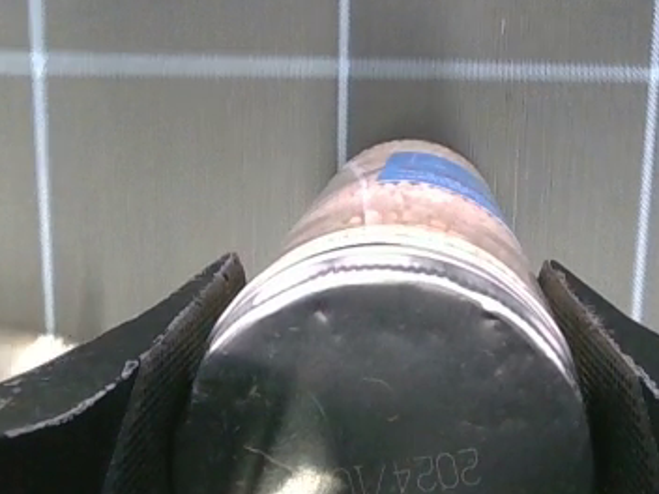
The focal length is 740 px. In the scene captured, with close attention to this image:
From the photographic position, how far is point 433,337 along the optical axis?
92 mm

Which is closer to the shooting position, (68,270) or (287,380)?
(287,380)

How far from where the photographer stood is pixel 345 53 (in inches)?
9.52

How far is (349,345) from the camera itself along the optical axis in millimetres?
93

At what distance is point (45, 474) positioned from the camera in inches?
2.62

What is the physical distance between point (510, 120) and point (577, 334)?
0.485 ft

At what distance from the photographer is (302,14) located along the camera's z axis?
24.1cm

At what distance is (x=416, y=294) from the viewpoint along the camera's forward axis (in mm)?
92

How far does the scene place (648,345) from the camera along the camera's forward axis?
96 mm

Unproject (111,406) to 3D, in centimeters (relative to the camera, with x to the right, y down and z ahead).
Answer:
(-2.3, 1.7, 8.1)

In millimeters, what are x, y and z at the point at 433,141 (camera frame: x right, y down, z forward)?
(35, -36, 245)

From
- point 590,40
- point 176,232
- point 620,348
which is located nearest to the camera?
point 620,348

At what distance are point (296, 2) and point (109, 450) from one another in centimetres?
19.0

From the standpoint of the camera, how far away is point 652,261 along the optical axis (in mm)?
246

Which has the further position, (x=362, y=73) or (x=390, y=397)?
(x=362, y=73)

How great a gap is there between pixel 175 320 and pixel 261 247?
15.1 cm

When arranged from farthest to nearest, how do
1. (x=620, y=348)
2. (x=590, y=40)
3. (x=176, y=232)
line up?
(x=176, y=232), (x=590, y=40), (x=620, y=348)

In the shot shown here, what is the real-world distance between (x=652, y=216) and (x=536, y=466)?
0.578ft

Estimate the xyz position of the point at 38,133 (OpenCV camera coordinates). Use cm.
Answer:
(-10.0, -4.0, 26.1)

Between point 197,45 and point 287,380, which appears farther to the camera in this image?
point 197,45

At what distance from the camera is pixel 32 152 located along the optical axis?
262 millimetres

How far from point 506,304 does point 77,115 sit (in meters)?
0.204

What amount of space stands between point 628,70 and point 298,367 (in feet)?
0.614
